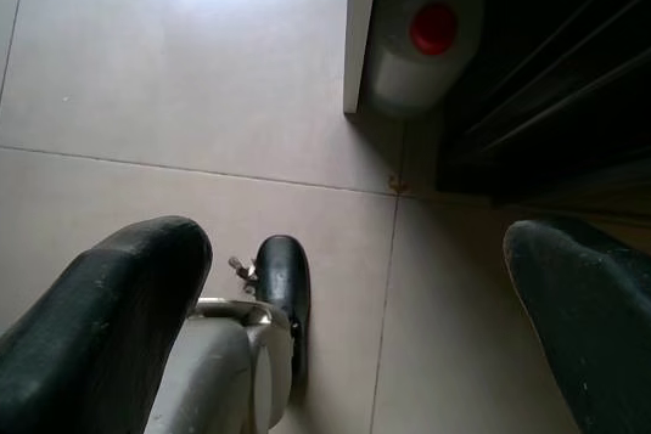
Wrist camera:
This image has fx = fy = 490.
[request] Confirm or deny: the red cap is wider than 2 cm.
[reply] Yep.
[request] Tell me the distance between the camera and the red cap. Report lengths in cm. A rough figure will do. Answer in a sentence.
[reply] Relative to the camera, the red cap sits at a depth of 45 cm.
